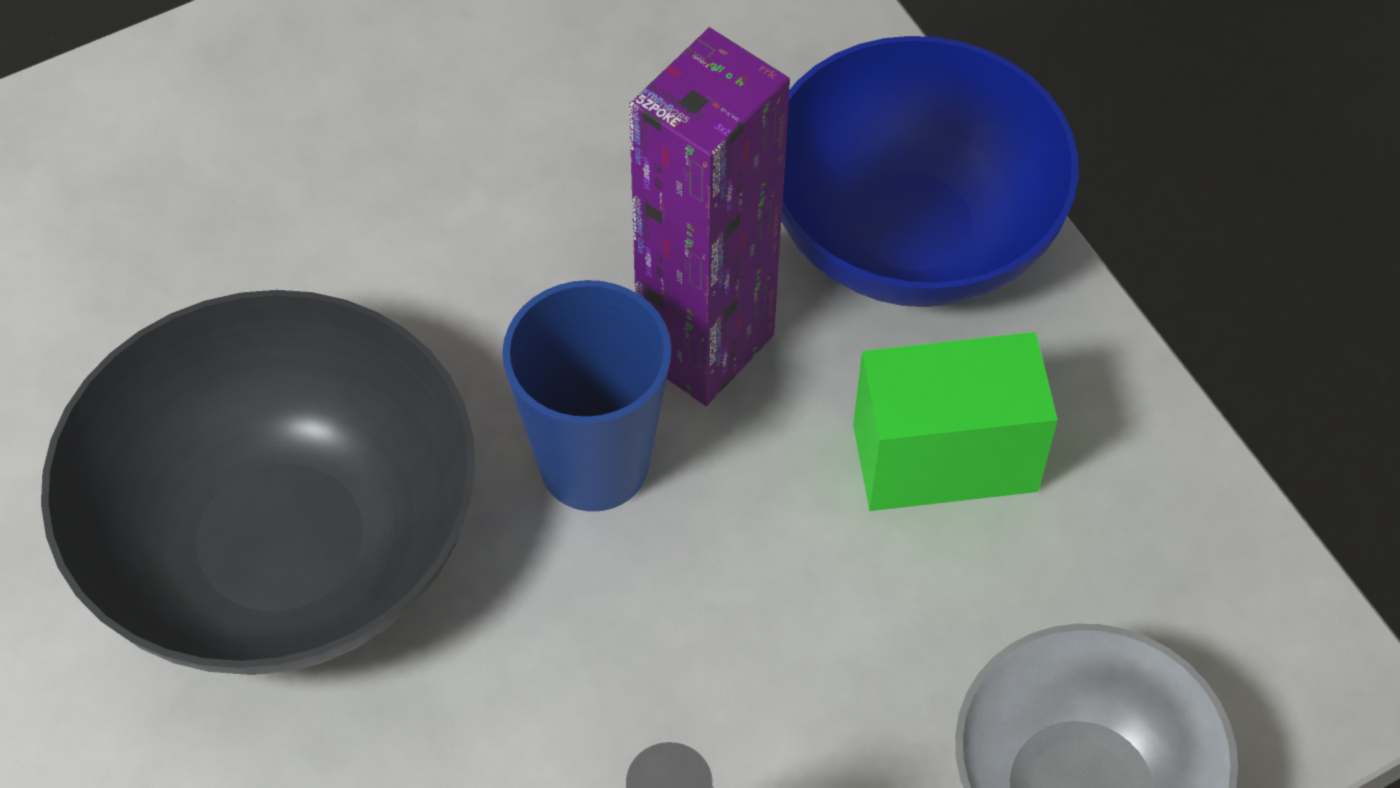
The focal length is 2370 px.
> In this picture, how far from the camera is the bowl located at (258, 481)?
1023 mm, roughly.
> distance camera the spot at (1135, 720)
The spot at (1135, 720) sits about 962 mm away.
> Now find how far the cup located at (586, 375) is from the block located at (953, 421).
About 160 mm, straight-line.
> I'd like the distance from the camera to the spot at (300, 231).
Close to 1095 mm.
